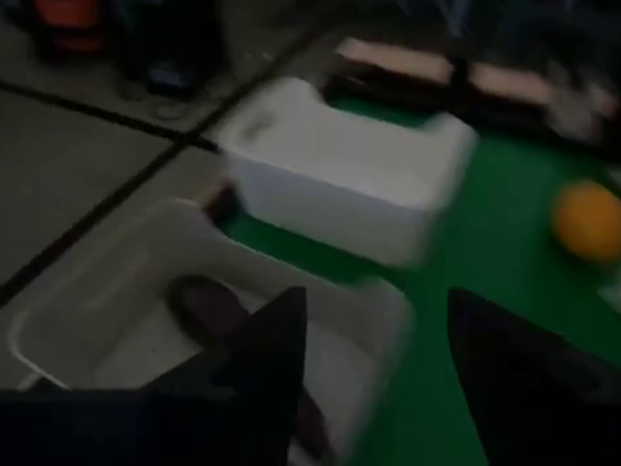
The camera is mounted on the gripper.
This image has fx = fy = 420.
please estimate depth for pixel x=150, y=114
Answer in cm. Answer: 211.7 cm
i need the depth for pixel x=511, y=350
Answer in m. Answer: 0.071 m
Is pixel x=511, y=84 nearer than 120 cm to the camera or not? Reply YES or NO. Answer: YES
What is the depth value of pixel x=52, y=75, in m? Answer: 2.409 m
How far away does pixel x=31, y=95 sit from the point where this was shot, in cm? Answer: 227.0 cm
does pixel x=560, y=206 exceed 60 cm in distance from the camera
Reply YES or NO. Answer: NO
